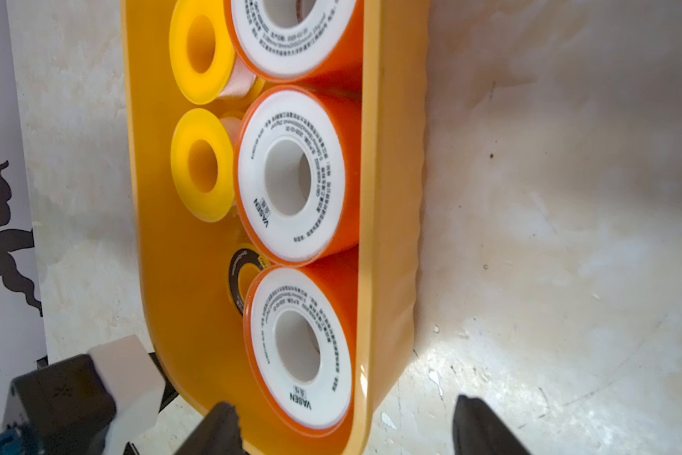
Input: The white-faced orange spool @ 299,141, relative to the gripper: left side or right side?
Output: Left.
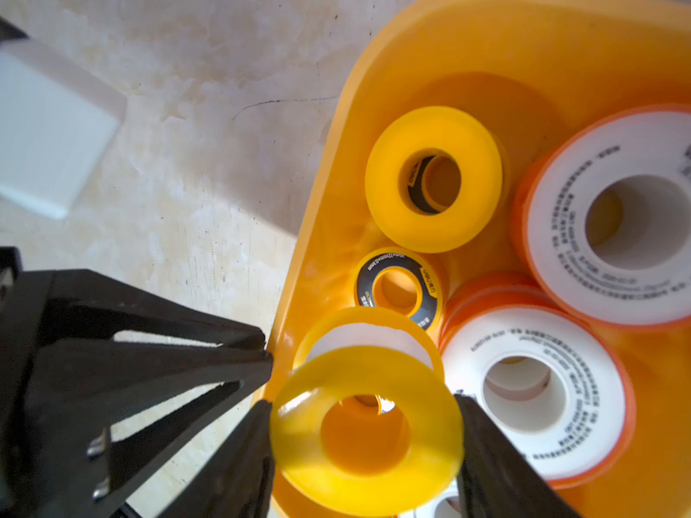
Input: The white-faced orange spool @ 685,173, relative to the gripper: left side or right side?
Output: Right.
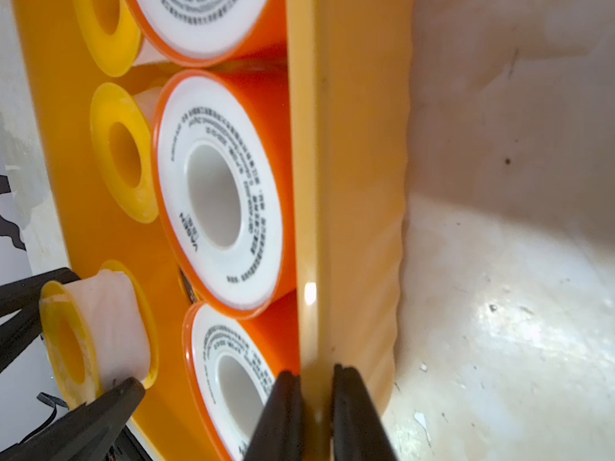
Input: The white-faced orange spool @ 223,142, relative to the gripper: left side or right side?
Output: Left.
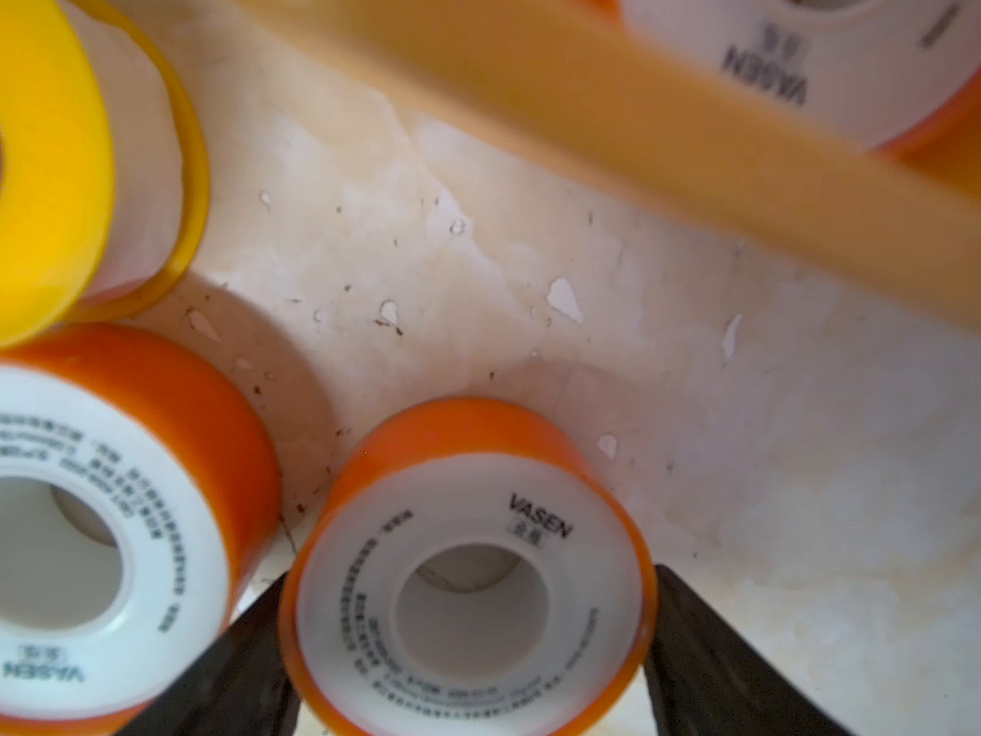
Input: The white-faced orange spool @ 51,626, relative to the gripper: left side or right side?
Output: Left.
